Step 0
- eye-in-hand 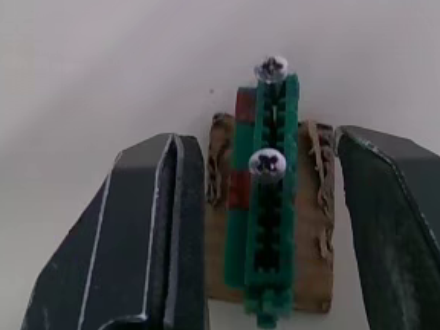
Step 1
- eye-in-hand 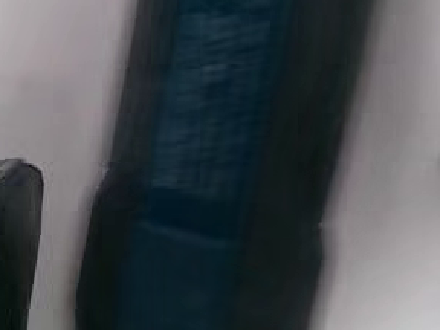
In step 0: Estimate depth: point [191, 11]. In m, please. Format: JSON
{"estimate_m": 0.145}
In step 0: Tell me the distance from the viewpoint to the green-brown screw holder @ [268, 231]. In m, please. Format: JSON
{"estimate_m": 0.107}
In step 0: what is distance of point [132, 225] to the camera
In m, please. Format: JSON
{"estimate_m": 0.068}
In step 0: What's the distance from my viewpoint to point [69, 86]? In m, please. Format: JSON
{"estimate_m": 0.134}
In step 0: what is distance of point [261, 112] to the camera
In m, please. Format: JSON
{"estimate_m": 0.119}
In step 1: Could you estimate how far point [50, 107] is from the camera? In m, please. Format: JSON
{"estimate_m": 0.103}
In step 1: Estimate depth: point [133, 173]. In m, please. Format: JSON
{"estimate_m": 0.079}
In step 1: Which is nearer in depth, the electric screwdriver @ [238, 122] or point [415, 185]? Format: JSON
{"estimate": "electric screwdriver @ [238, 122]"}
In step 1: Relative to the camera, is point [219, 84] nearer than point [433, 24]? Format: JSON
{"estimate": true}
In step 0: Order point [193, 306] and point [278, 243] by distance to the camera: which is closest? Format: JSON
{"estimate": "point [193, 306]"}
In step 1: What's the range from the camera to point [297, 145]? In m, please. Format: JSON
{"estimate_m": 0.077}
